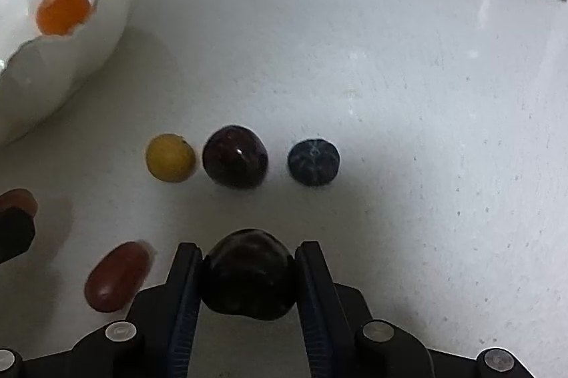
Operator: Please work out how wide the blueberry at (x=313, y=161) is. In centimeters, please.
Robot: 2 cm
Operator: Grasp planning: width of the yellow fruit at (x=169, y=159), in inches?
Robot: 1 in
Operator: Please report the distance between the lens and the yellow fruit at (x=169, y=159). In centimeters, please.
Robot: 18 cm
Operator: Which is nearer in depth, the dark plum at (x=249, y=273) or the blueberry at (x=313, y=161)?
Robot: The dark plum
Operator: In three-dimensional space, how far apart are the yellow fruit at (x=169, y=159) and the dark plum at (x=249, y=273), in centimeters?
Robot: 9 cm
